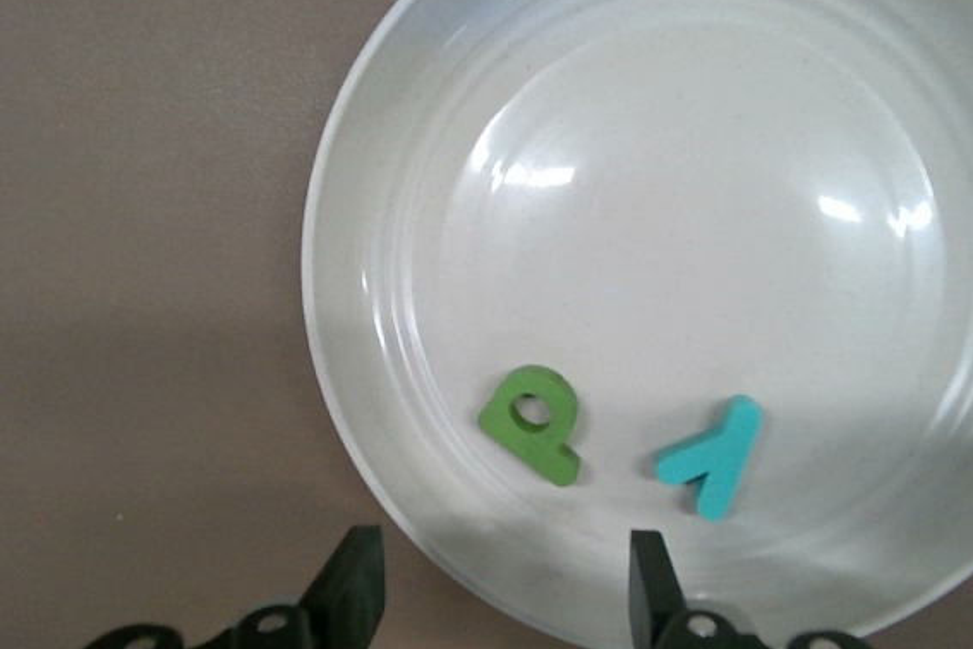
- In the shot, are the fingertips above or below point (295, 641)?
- Above.
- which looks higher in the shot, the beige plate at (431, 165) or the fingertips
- The beige plate at (431, 165).
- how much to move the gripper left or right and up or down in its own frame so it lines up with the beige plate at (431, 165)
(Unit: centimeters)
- 2.2 centimeters to the left, 10.0 centimeters up.
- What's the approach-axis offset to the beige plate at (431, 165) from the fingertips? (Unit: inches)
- 1.2 inches.
